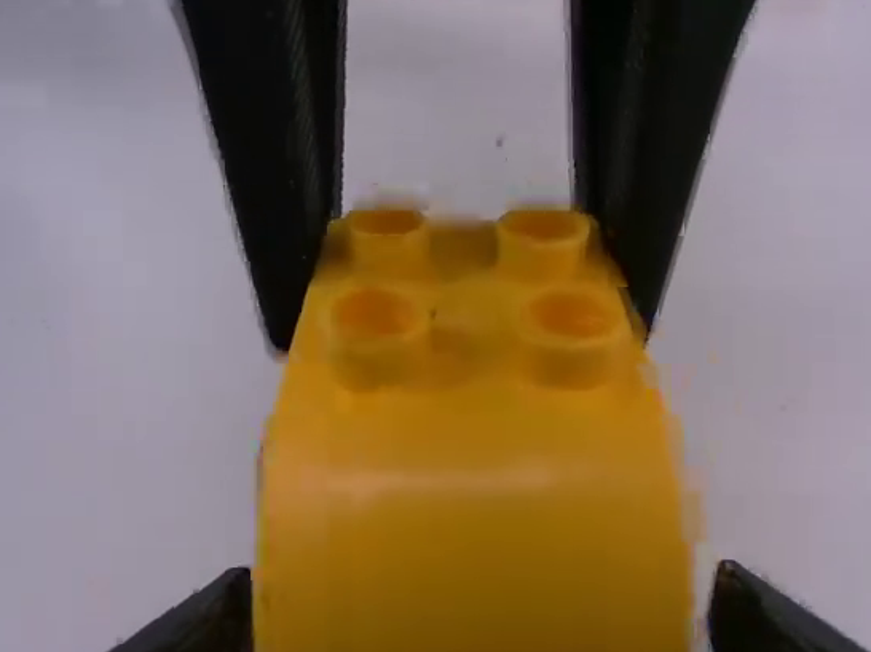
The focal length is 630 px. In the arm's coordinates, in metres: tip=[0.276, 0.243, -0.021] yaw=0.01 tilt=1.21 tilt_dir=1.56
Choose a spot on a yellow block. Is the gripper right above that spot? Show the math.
Yellow block: at (474, 553)
Where the gripper would land: (486, 600)
Gap right in the image: about -0.003 m
Gap up in the image: about -0.016 m, ignoring height (the point only appears above the landing spot because of the viewpoint)
Image right, in the arm's axes = (cos(yaw), sin(yaw)) = (cos(0.01), sin(0.01)) = (1.000, 0.010)
Image up, in the arm's axes = (-sin(yaw), cos(yaw)) = (-0.010, 1.000)
Move = gap right * image right + gap up * image up = -0.003 * (1.000, 0.010) + (-0.016) * (-0.010, 1.000) = (-0.003, -0.016) m
Goal = tip + move = (0.276, 0.243) + (-0.003, -0.016) = (0.273, 0.227) m
Length of the move = sqrt((-0.003)^2 + (-0.016)^2) = 0.016 m
Lined up (within 0.02 m)? 0.016 < 0.02, so yes
